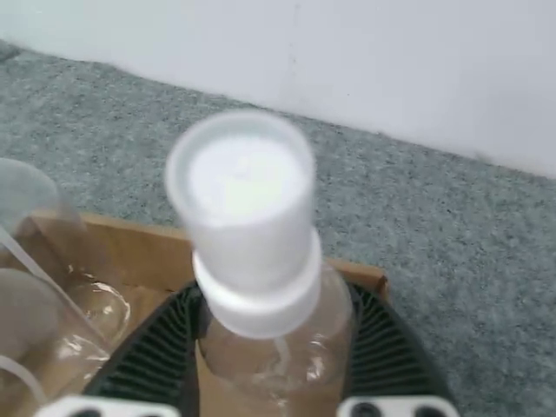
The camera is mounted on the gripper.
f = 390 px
depth from camera for point column 129, row 19
Answer:
13.7 inches.
How far back from the lens is the white wall @ column 391, row 60?
Answer:
11.6 inches.
I want the one farther from the camera, point column 89, row 120 or point column 482, row 213.
Answer:
Point column 89, row 120.
What's the z-distance of point column 234, row 103 from the camera?
Answer:
14.5 inches.
What distance separates point column 261, row 34 from the camera?
Answer:
12.5 inches.
Camera-to-point column 38, row 155 range?
Answer:
12.6 inches.
What's the camera depth reading for point column 475, row 308?
Answer:
9.7 inches.
